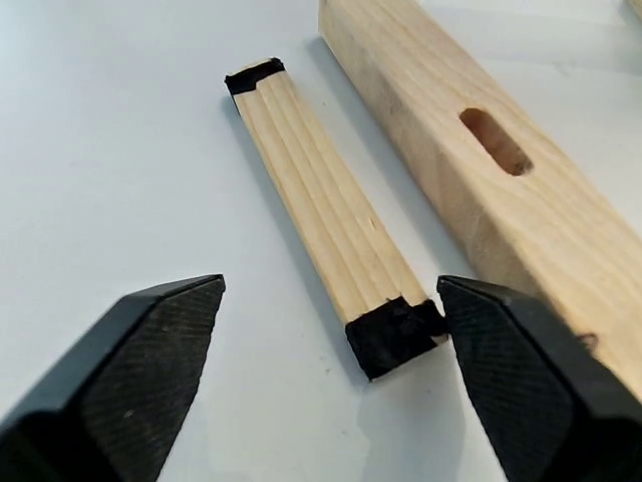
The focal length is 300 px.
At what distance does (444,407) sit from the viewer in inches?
3.56

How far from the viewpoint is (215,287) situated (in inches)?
3.43

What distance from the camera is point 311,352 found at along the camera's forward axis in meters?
0.098

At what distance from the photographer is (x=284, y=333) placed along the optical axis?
0.100 meters

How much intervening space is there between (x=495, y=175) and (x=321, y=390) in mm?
88

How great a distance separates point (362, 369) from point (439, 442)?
2.8 cm

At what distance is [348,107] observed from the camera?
0.142 metres

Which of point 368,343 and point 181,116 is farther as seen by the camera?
point 181,116

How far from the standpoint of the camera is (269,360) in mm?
97

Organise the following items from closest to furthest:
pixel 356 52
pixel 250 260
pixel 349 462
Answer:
1. pixel 349 462
2. pixel 250 260
3. pixel 356 52

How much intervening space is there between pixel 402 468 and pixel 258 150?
127 mm

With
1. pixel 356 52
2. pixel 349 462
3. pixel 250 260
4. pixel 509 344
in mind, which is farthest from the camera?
pixel 356 52

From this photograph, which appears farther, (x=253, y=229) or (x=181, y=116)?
(x=181, y=116)

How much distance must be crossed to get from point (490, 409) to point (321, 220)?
7.6 centimetres

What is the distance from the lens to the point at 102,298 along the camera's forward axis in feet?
0.351

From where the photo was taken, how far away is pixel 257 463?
0.281ft

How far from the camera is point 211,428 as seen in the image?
0.089 metres

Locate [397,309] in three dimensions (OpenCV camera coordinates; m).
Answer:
(0.023, 0.015, 0.097)

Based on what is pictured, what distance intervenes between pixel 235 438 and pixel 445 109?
129mm

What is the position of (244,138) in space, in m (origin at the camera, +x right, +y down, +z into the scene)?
(-0.037, -0.056, 0.136)

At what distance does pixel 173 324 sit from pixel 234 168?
0.080 metres

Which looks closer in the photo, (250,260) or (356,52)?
(250,260)

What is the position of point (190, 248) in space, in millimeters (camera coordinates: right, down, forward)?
(-52, -6, 114)
